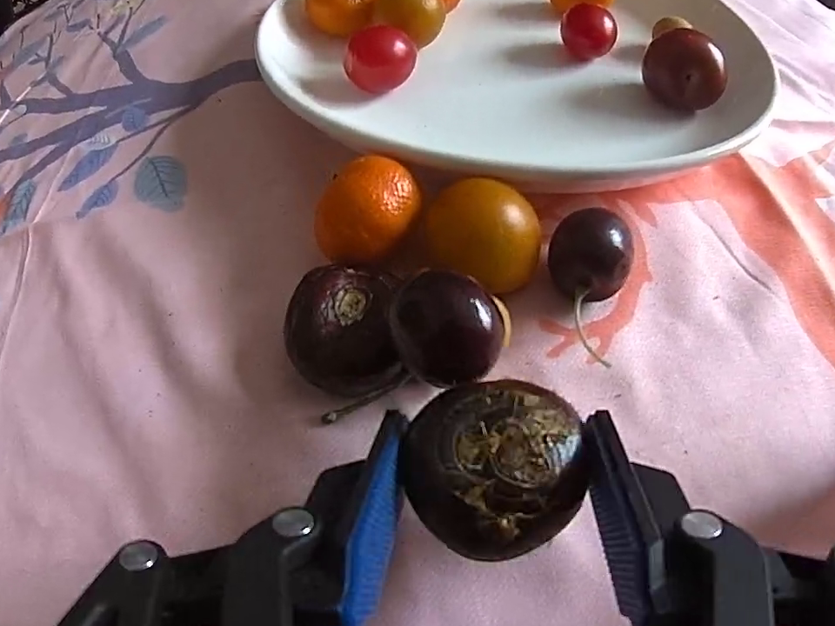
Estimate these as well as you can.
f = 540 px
Given that the mandarin won't move, must the dark chestnut go left or right to reach it? left
hey, quick one: which side does the cherry need to scoot toward to be centred horizontally in the picture? left
To reach the red tomato near (589, 31), does the mandarin need to go left or right, judging by the image? right
which way does the plum move in the image to get to the cherry, up or down? down
Is the width of the mandarin shorter than 2 cm? Answer yes or no. no
Against the cherry, is the dark chestnut down or up in the picture? down
